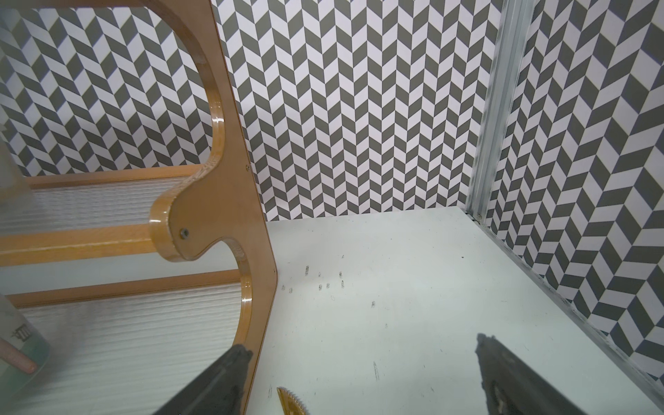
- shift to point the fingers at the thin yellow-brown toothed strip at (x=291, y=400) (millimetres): left by 55, down by 141
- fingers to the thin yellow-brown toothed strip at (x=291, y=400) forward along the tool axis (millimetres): 53
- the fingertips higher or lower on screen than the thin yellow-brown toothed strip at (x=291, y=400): higher
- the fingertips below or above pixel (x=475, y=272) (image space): below
